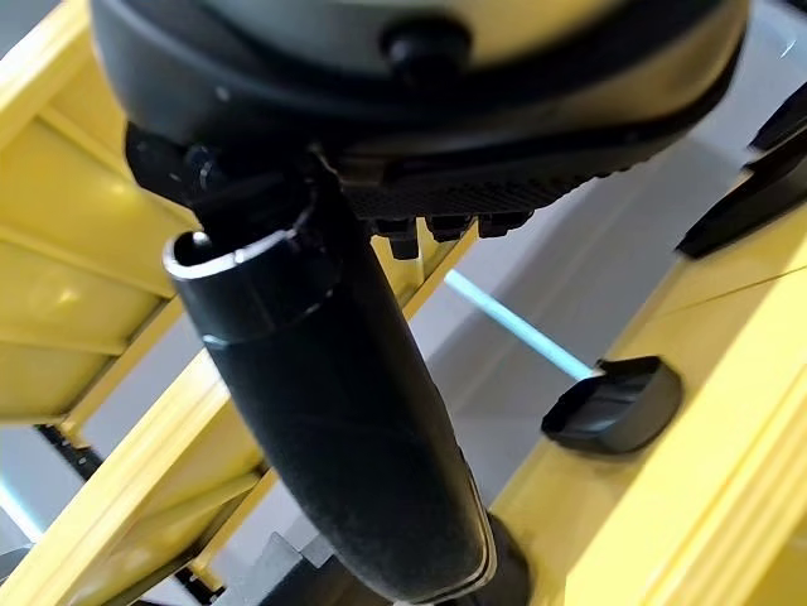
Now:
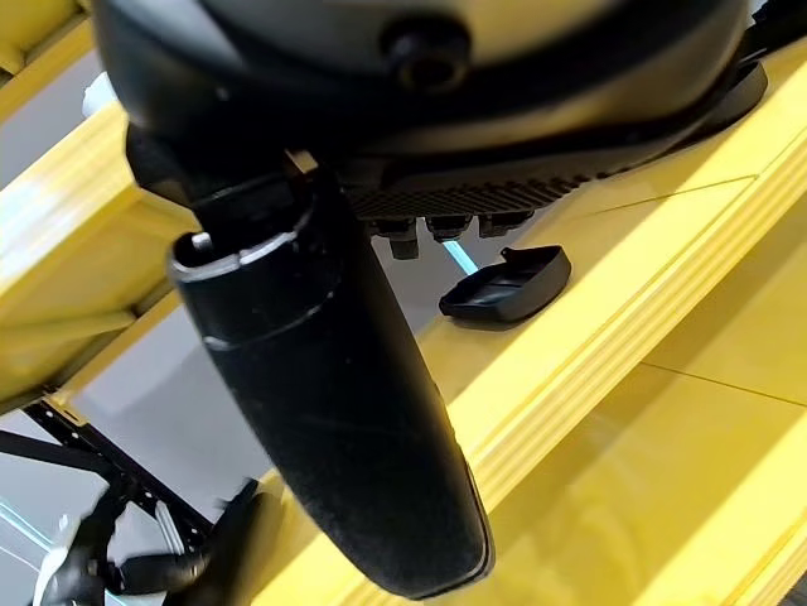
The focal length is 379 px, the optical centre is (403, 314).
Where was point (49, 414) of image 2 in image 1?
[192, 584]
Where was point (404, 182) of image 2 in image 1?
on the gripper
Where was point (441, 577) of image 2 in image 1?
on the gripper
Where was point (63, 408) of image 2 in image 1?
[203, 576]
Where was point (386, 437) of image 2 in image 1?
on the gripper
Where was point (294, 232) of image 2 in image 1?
on the gripper
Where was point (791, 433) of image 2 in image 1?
out of view
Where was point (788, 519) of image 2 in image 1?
out of view
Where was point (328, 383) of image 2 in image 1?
on the gripper
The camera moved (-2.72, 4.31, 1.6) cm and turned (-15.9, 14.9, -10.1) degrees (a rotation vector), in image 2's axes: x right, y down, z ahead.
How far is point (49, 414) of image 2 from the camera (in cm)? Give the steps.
Match in image 1: (192, 584)
Lens distortion: small
Corrected for the turn = (192, 584) rotated by (15.9, -14.9, 10.1) degrees = (42, 436)
Parallax in y = 436 - 414 = 22 px
Pixels from centre = 436 - 314 = 122 px
Depth = (focal length * move down - pixels from centre * move ahead) / parallax = (379 * 4.31 - 122 * 1.6) / 22 = (1633.49 - 195.2) / 22 = 1438.29 / 22 = 65.4 cm
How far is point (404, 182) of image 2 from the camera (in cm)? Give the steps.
Match in image 1: it moves with the camera, so can't triangulate
Depth ~ 6.3 cm
